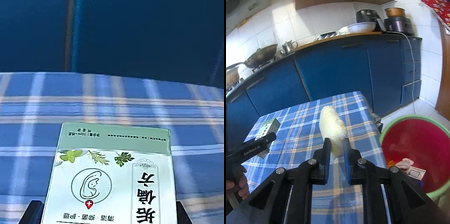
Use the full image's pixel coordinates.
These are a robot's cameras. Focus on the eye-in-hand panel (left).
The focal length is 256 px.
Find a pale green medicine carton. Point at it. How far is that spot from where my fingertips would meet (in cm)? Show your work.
Where the fingertips would meet: at (107, 206), depth ~ 13.1 cm
Pale green medicine carton: at (109, 209), depth ~ 10.1 cm
Forward = object depth - fingertip depth = 10.1 - 13.1 = -3.0 cm
Right of the fingertips ~ 0.1 cm
Down from the fingertips ~ -0.6 cm
Straight-line distance = sqrt(forward**2 + right**2 + down**2) = sqrt((-3.0)**2 + 0.1**2 + (-0.6)**2) = 3.1 cm
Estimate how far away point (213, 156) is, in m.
0.260
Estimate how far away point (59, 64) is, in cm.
54.4
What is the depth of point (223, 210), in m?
0.210
